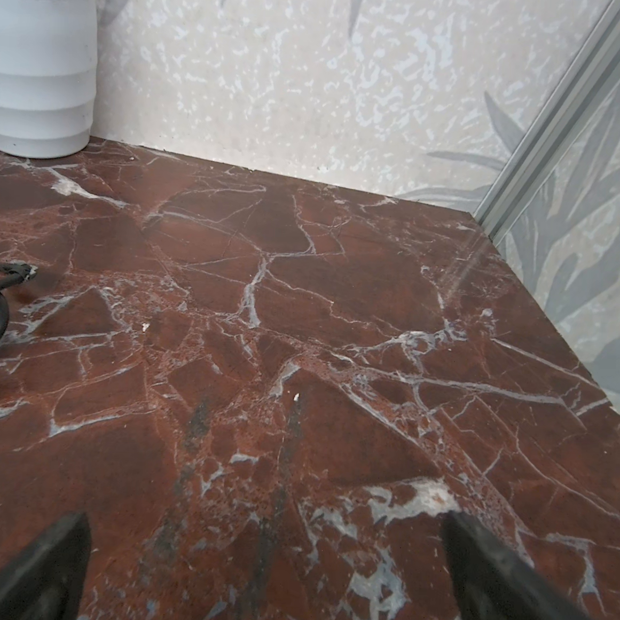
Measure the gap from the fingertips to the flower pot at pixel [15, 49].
I'd put it at 337 mm.
